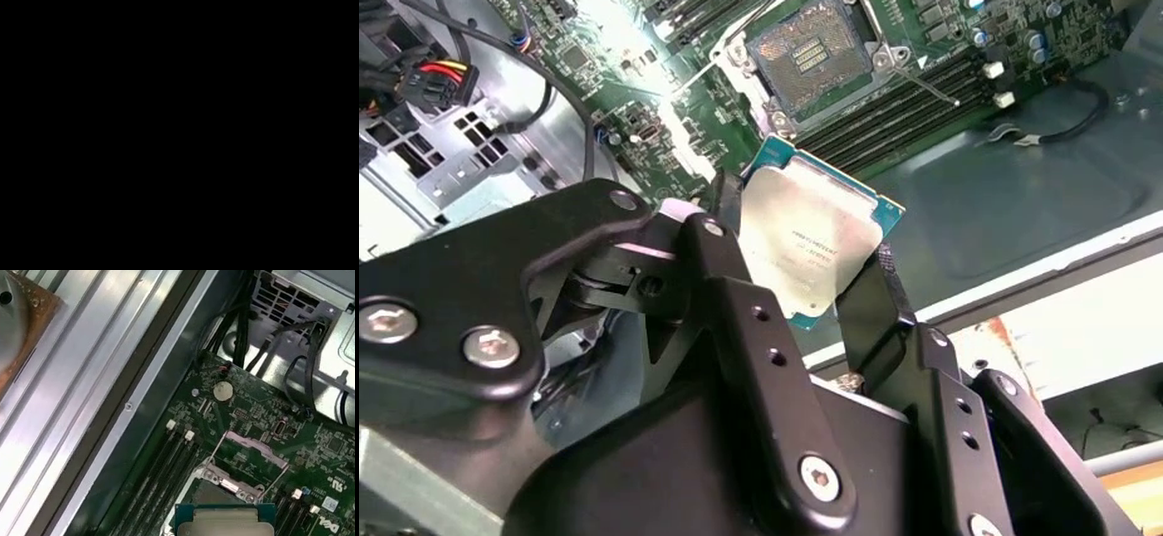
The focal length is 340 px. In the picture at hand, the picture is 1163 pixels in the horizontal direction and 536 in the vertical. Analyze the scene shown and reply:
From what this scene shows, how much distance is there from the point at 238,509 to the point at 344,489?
223 millimetres

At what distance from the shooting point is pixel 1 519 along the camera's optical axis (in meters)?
0.374

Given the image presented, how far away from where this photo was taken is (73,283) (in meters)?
0.396

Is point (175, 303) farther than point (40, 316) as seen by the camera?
No

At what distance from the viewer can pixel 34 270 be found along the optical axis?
0.401 meters

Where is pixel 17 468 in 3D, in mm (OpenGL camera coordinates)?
(-171, -70, -379)

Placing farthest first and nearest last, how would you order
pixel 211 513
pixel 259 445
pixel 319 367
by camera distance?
pixel 259 445
pixel 319 367
pixel 211 513

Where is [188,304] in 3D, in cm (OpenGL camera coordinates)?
(0.6, 5.8, -20.2)

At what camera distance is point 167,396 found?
1.097 feet

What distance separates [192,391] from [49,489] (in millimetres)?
183

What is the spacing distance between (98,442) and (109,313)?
0.749ft

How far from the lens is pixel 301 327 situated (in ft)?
1.053

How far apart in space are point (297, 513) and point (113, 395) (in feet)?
0.724

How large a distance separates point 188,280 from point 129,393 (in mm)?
75

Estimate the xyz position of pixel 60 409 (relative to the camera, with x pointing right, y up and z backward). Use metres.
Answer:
(-0.126, -0.007, -0.381)

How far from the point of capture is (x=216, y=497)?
0.329 metres

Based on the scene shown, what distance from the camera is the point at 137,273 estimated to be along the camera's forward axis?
390mm

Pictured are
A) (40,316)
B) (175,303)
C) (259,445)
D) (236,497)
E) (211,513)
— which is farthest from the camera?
(40,316)

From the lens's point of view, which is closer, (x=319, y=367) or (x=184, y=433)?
(x=319, y=367)

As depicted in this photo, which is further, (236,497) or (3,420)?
(3,420)

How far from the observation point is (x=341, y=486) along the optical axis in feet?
1.056

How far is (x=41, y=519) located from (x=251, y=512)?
0.385 feet

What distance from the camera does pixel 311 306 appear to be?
28.5 cm
